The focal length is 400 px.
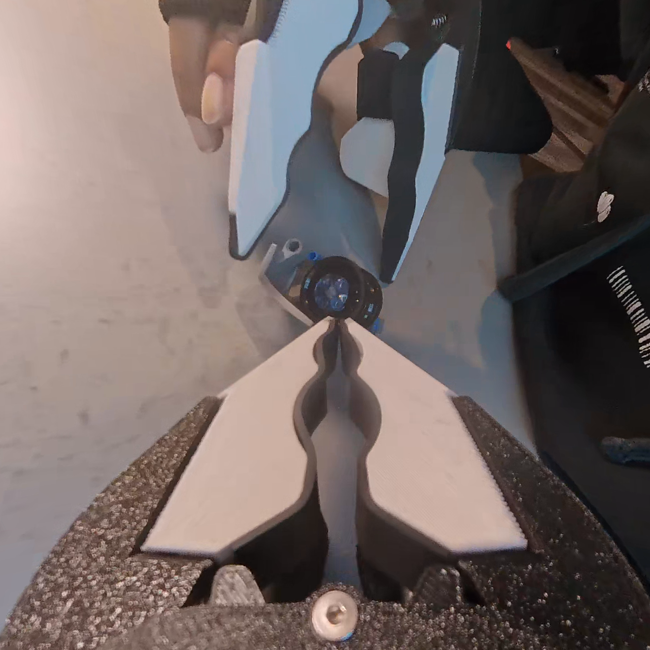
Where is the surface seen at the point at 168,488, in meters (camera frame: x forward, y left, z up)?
(0.073, 0.029, -0.031)

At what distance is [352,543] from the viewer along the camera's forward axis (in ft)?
0.48

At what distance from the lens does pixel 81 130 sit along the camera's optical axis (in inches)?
7.22

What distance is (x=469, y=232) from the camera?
0.883 ft

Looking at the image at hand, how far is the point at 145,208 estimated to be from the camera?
0.18 m

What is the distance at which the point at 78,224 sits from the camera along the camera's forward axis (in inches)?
6.42

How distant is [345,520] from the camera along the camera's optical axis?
0.15 m

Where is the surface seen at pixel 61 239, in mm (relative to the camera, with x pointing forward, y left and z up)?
(158, 97, 30)

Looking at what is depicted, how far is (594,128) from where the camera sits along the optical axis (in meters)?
0.40

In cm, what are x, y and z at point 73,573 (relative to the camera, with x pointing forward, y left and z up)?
(5.9, 3.8, -3.8)

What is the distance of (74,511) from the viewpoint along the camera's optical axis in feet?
0.39

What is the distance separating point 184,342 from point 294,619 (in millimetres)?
124

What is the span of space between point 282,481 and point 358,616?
2.9cm

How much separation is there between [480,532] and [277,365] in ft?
0.21

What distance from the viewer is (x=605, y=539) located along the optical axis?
0.06m

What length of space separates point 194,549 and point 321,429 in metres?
0.10

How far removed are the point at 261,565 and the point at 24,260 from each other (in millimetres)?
141

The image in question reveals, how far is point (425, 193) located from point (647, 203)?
111mm
